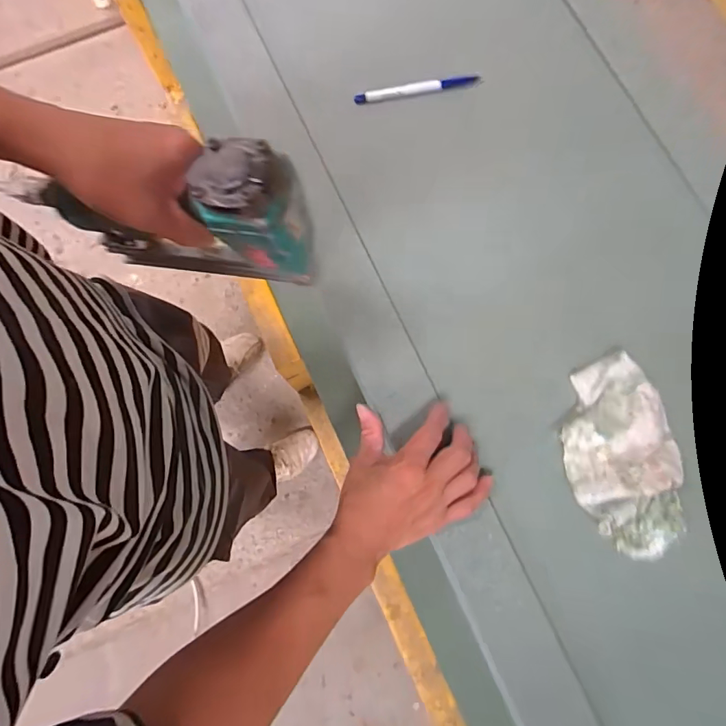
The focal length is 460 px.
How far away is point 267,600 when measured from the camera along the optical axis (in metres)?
0.36

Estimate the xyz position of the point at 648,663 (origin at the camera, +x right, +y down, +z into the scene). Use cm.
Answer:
(32.0, 33.6, 52.1)

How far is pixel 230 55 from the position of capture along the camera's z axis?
1.853 ft

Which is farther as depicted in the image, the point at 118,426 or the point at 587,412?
the point at 587,412

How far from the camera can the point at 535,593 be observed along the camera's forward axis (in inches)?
16.77

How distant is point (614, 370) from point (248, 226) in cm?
36.8

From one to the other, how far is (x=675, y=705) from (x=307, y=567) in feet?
1.40

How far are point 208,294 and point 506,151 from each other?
905 mm

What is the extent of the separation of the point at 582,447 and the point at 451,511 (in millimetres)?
142

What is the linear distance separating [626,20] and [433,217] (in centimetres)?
156.2

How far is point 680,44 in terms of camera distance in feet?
5.14

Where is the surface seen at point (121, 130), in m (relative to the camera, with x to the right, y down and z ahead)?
(-0.160, -0.154, 0.309)

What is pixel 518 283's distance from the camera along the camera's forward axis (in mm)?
705

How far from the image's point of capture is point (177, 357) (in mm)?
487

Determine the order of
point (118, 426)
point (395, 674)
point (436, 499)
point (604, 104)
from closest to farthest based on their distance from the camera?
1. point (118, 426)
2. point (436, 499)
3. point (604, 104)
4. point (395, 674)

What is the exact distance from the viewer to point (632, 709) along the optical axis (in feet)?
1.57

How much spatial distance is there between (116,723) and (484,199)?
0.68 meters

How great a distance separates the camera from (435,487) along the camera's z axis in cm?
40.4

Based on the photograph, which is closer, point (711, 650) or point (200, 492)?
point (200, 492)

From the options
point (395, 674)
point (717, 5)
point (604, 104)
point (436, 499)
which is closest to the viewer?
point (436, 499)

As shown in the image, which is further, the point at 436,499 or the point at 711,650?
the point at 711,650

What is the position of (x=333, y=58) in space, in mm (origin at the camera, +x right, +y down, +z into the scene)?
(-72, -736, 1124)

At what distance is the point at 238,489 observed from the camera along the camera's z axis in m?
0.53
